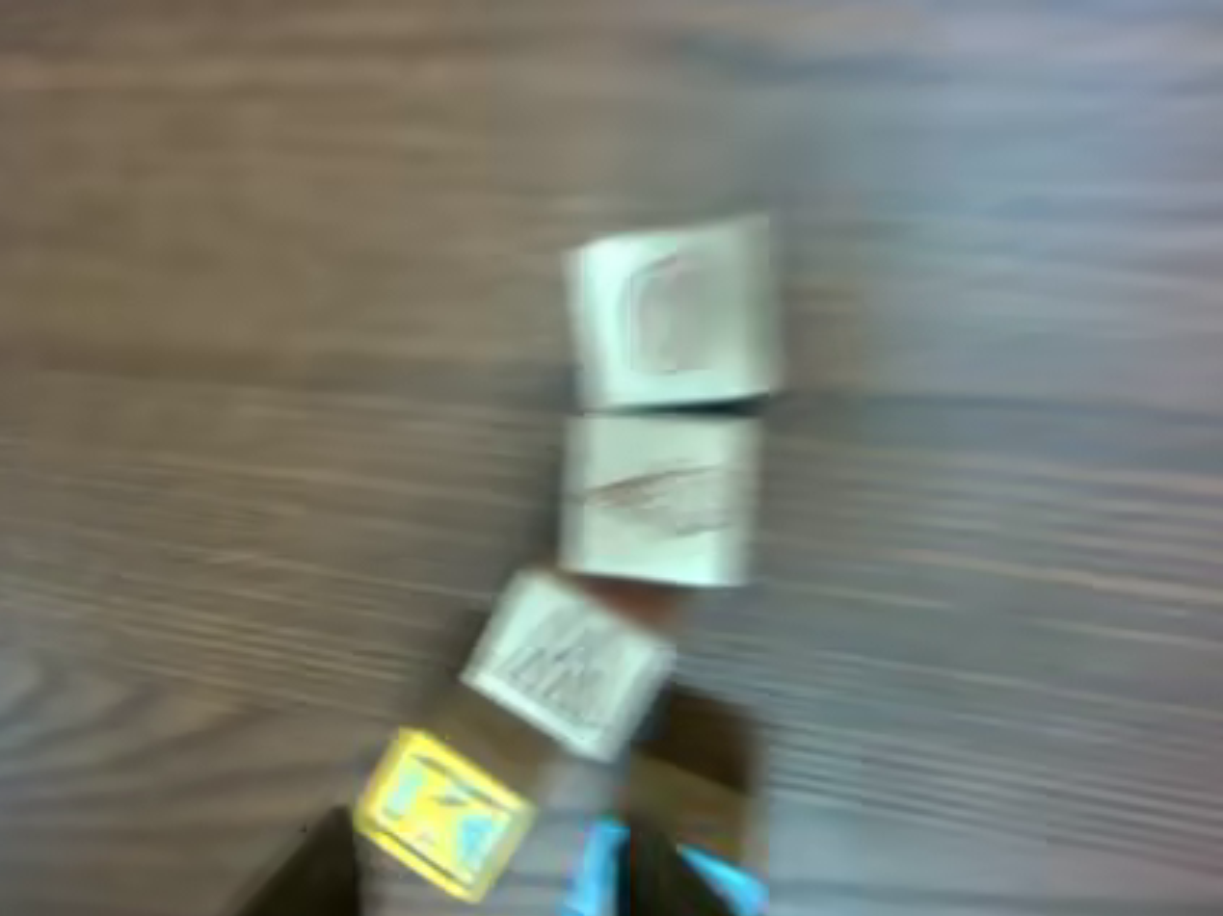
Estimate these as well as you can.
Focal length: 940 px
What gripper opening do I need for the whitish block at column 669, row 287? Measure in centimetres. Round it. 3 cm
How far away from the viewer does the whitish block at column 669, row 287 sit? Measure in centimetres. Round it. It's about 16 cm away.
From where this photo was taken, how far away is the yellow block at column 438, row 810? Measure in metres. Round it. Close to 0.20 m.
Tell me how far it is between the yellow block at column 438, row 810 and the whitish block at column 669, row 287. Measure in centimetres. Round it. About 12 cm, straight-line.
